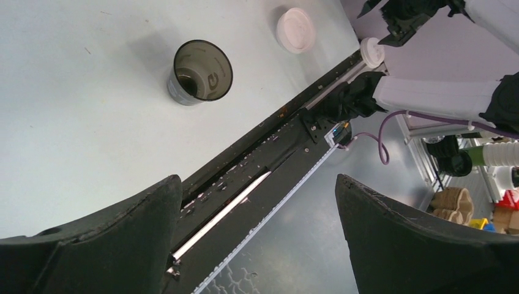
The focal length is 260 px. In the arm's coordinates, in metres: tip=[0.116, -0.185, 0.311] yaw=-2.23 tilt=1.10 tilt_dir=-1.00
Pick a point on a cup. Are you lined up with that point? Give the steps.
Cup: at (201, 76)
Spot straight below the gripper: (150, 178)
Gap right in the picture ≈ 0.072 m
Gap up in the picture ≈ 0.175 m
Picture right, in the arm's axes = (cos(yaw), sin(yaw)) = (cos(-2.23), sin(-2.23)) = (-0.612, -0.790)
Picture up, in the arm's axes = (-sin(yaw), cos(yaw)) = (0.790, -0.612)
Move = gap right · picture right + gap up · picture up = 0.072 · (-0.612, -0.790) + 0.175 · (0.790, -0.612) = (0.094, -0.164) m
New position = tip + move = (0.116, -0.185) + (0.094, -0.164) = (0.210, -0.349) m
Length of the move = √(0.094² + (-0.164)²) = 0.189 m
Lined up (within 0.02 m)? 0.189 ≥ 0.02, so no
